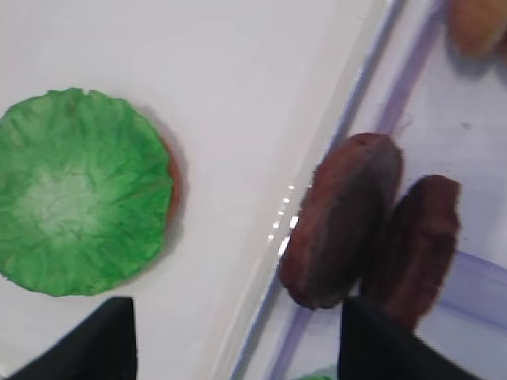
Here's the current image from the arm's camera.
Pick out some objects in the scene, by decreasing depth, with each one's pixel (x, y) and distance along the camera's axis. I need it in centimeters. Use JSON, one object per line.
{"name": "dark brown toy patty", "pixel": [174, 171], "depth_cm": 29.2}
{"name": "dark brown toy patty", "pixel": [347, 206], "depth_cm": 22.2}
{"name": "dark brown toy patty", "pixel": [413, 259], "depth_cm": 19.7}

